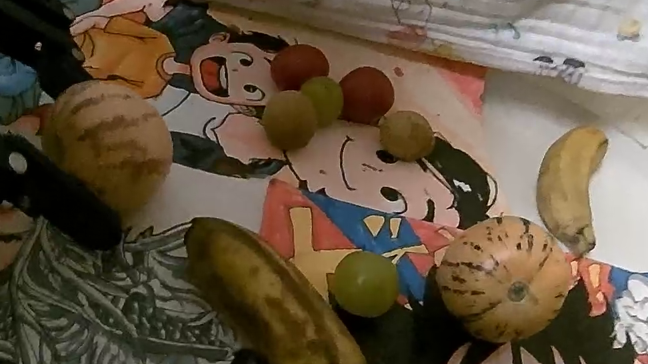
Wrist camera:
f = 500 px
Suppose the reddish fruit @ 365,87 and the banana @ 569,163 swapped spots. In the image, which side of the reddish fruit @ 365,87 would the banana then be on: right or left? Answer: left
Facing the lens head-on, would the banana be off to your left or right? Answer: left
